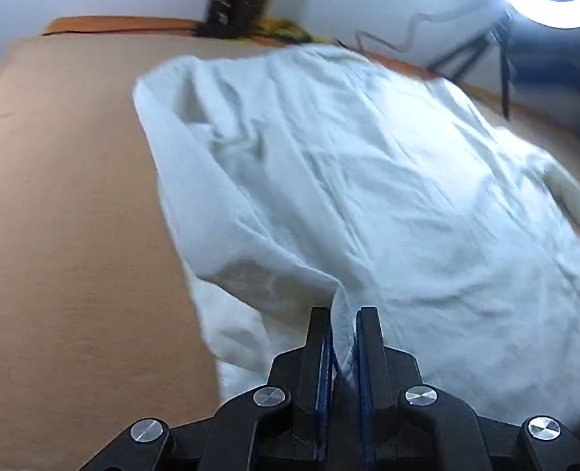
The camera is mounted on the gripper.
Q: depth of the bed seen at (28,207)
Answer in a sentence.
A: Along the camera's viewing axis, the bed seen at (28,207) is 23.7 cm out.
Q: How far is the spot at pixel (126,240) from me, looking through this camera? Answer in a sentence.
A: The camera sees the spot at pixel (126,240) at a depth of 24.3 cm.
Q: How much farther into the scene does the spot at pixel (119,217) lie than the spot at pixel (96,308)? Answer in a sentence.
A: The front-to-back separation from the spot at pixel (96,308) back to the spot at pixel (119,217) is 4.7 cm.
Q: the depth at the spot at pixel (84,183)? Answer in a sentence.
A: The spot at pixel (84,183) appears at a camera distance of 26.6 cm.
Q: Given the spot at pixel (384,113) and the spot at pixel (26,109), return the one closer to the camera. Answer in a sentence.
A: Of the spot at pixel (384,113) and the spot at pixel (26,109), the lower depth value goes to the spot at pixel (26,109).
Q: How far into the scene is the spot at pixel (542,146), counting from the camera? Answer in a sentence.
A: The camera sees the spot at pixel (542,146) at a depth of 61.0 cm.
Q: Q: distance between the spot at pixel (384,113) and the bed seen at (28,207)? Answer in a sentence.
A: The spot at pixel (384,113) and the bed seen at (28,207) sit about 38.4 cm from each other.
